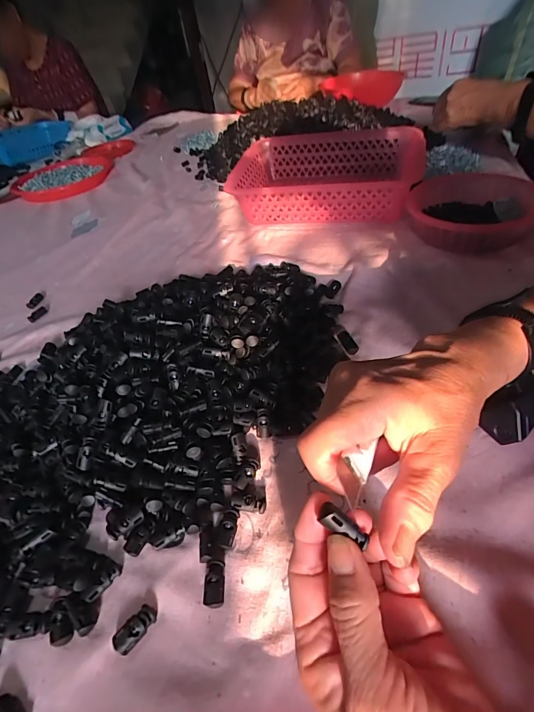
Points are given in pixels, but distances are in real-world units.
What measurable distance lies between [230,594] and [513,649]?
173mm

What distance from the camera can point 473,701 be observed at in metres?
0.162

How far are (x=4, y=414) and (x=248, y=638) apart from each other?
1.052 ft

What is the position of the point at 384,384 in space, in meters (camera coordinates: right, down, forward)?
(0.063, 0.016, 0.196)

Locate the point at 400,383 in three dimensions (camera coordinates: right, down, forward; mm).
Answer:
(75, 15, 202)

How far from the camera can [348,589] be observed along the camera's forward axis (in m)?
0.164

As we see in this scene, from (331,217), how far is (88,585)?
0.555 m

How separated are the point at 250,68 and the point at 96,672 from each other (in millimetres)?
1521

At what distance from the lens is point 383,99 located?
1072 mm

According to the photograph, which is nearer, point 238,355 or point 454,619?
point 454,619

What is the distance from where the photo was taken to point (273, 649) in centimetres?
22.2

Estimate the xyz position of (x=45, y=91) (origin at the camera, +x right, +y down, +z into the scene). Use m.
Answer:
(-0.789, -0.945, 1.295)

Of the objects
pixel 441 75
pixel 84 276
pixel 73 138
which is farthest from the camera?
pixel 441 75

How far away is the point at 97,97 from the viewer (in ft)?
4.313

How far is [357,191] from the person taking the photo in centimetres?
53.0

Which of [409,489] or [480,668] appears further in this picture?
[480,668]

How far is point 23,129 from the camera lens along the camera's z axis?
3.961 feet

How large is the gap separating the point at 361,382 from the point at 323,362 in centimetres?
17.0

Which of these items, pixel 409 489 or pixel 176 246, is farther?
pixel 176 246

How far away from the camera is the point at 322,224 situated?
0.594 m

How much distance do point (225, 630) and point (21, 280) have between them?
1.980ft

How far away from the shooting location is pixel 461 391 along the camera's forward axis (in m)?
0.210

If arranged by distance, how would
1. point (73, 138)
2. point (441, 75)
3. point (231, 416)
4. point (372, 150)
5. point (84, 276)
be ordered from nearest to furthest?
point (231, 416)
point (84, 276)
point (372, 150)
point (73, 138)
point (441, 75)
